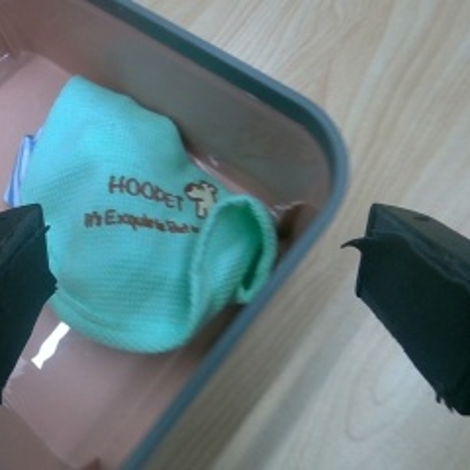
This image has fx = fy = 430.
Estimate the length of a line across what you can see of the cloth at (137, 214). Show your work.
Physical size: about 10.7 cm
Opposite edges: (54, 306), (188, 159)
Apparent size = sqrt((188 - 54)^2 + (306 - 159)^2) = 199 px
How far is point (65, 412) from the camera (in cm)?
22.2
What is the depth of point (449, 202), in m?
0.239
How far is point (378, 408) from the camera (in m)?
0.207
